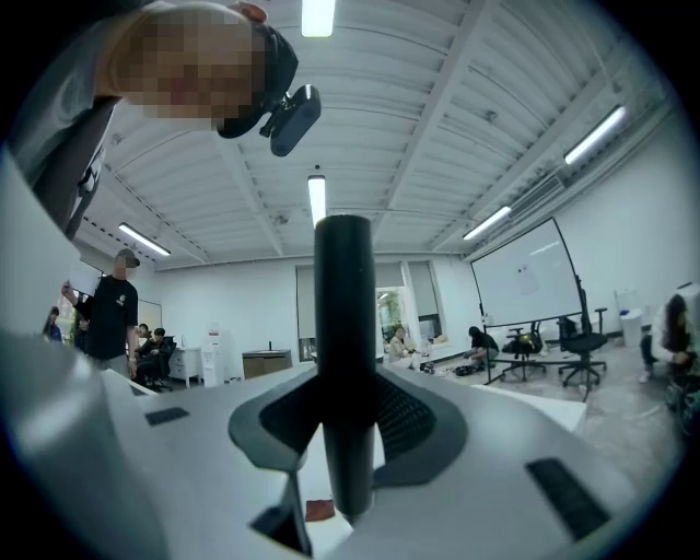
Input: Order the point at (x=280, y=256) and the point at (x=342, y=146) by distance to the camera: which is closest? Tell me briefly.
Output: Looks like the point at (x=342, y=146).
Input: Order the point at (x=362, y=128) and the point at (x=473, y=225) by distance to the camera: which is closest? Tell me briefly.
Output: Looks like the point at (x=362, y=128).
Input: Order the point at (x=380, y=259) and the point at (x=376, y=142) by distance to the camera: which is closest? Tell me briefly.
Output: Looks like the point at (x=376, y=142).
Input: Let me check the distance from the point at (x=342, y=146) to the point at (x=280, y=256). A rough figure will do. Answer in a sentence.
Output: They're about 2.4 m apart.
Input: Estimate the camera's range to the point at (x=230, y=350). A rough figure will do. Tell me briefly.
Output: About 2.7 m.
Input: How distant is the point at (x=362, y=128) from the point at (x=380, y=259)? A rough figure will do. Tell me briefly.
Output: Looks like 2.7 m.
